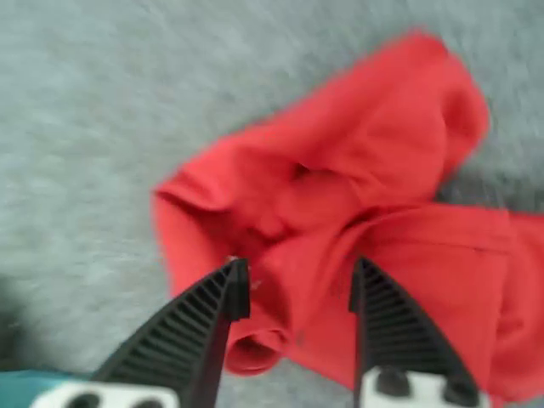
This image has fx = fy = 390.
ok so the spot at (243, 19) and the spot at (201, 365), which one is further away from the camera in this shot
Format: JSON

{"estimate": "spot at (243, 19)"}

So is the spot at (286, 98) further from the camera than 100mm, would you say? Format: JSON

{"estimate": true}

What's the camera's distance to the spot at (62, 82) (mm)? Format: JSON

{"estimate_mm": 208}

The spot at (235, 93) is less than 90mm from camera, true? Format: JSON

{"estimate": false}

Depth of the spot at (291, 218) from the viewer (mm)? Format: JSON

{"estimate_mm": 172}

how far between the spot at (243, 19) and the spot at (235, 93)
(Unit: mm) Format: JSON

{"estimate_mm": 39}

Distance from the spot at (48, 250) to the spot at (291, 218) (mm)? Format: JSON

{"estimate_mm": 135}

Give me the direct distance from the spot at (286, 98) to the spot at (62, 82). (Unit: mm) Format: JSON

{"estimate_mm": 120}

